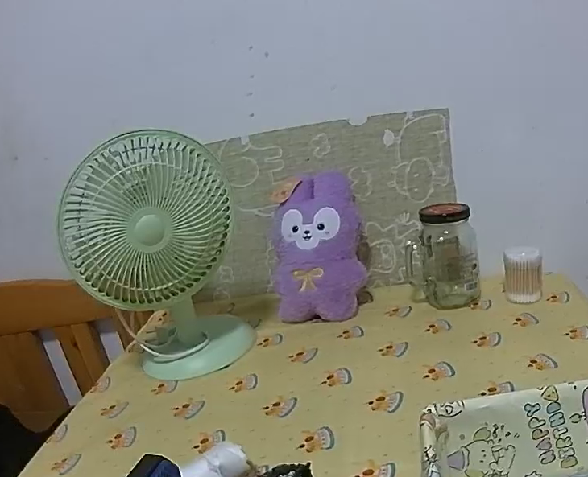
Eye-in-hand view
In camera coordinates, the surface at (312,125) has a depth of 76.6 centimeters.
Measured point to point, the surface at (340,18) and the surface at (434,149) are 25.4 centimeters apart.
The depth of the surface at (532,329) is 56.6 centimeters.
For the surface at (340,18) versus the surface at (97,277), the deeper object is the surface at (340,18).
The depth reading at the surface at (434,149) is 74.1 centimeters.
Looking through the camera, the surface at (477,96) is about 70.5 centimeters away.
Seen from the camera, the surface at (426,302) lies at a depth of 71.2 centimeters.
